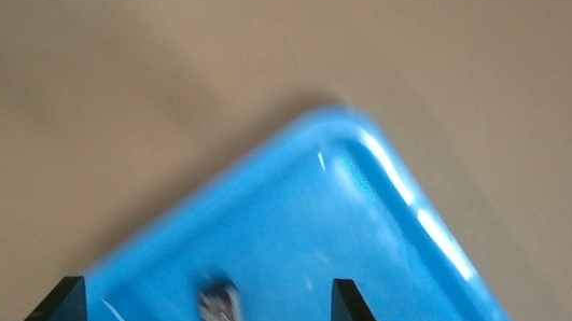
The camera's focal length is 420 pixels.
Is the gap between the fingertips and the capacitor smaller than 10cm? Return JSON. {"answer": false}
